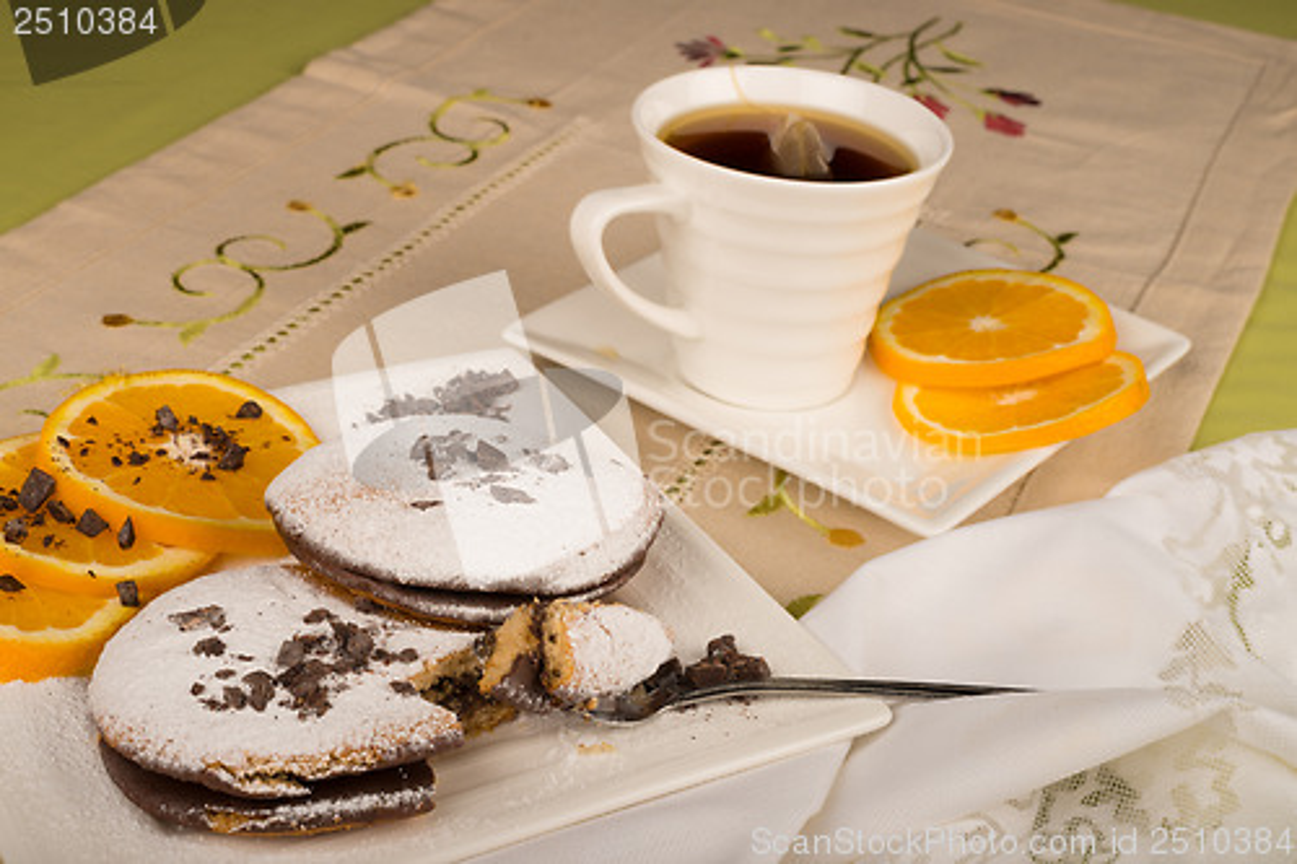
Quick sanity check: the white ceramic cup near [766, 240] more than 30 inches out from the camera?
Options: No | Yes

No

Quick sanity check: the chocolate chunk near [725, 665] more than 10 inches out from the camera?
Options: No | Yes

Yes

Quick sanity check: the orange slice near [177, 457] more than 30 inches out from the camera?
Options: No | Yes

No

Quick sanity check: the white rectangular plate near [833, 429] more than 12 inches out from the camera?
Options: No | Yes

Yes

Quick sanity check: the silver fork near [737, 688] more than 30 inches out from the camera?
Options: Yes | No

No

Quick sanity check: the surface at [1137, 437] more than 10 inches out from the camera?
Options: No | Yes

Yes

